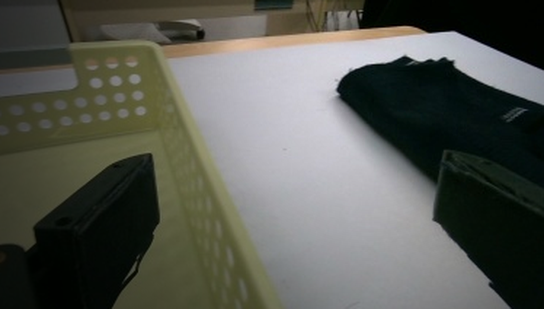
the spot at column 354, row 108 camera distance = 36.2 cm
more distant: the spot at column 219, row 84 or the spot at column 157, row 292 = the spot at column 219, row 84
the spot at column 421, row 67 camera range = 33.4 cm
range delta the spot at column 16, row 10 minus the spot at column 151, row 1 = -21.7 cm
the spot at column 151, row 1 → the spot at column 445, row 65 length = 129.0 cm
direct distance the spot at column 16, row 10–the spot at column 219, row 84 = 115.7 cm
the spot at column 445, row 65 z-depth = 33.3 cm
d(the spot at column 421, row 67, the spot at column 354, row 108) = 8.0 cm
